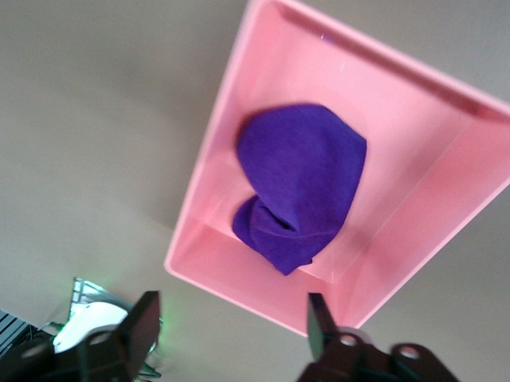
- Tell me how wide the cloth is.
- 14.0 cm
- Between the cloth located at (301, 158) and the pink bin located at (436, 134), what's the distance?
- 14.7 cm
